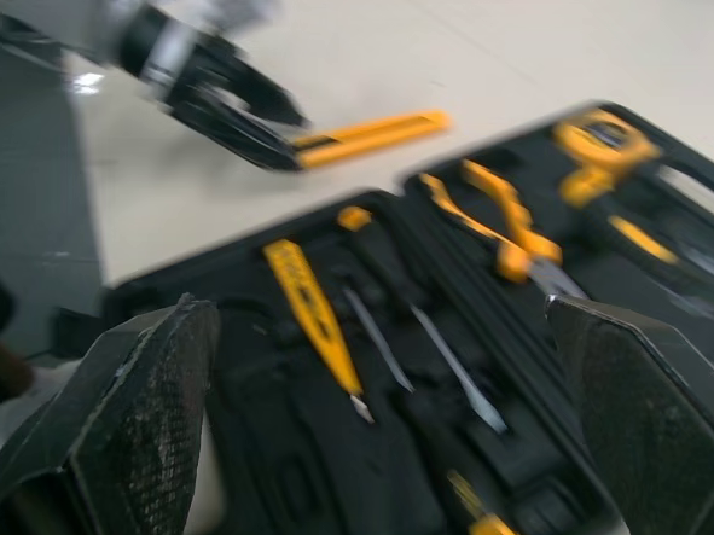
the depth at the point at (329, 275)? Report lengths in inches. 11.2 in.
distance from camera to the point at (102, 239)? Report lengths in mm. 343 mm.
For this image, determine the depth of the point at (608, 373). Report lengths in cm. 7.8 cm.
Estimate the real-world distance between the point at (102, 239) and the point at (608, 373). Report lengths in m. 0.351 m.
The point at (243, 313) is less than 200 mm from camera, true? No.
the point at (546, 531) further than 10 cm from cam Yes.
